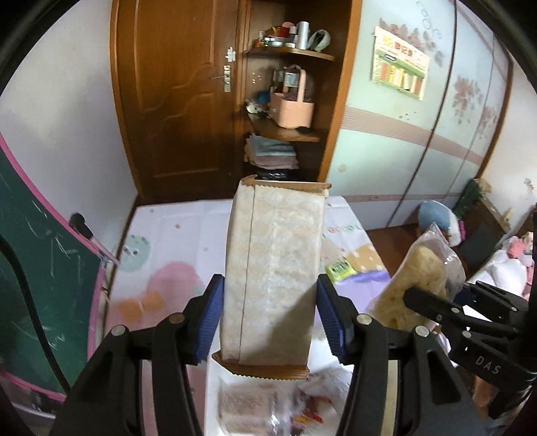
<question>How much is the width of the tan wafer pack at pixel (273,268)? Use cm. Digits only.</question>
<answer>5.1</answer>
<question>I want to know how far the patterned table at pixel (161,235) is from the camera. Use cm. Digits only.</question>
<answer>48.2</answer>
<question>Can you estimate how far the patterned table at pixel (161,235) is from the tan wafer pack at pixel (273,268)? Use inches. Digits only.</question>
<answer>18.2</answer>
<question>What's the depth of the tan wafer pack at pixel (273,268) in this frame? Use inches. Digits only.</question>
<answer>4.4</answer>
